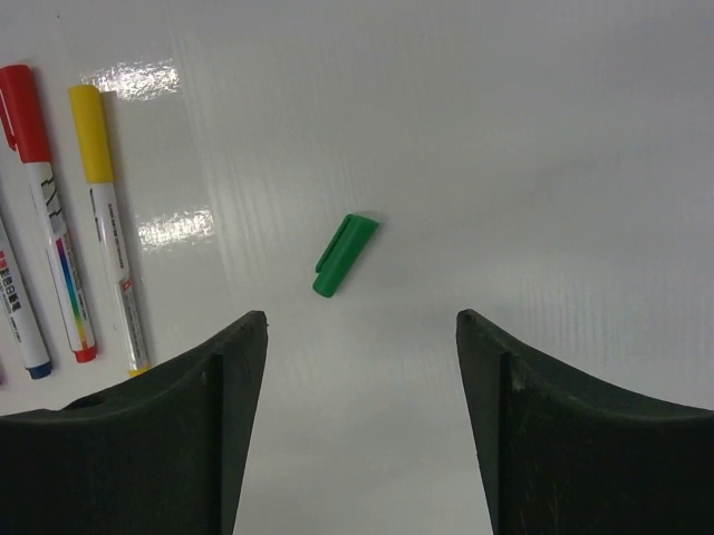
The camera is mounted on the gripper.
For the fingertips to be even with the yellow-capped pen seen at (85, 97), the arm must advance 98 mm.
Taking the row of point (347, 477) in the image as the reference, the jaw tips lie above it.
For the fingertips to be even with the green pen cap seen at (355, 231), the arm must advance 54 mm.
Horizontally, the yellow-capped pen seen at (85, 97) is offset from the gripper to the left.
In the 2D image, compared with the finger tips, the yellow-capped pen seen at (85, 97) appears higher.
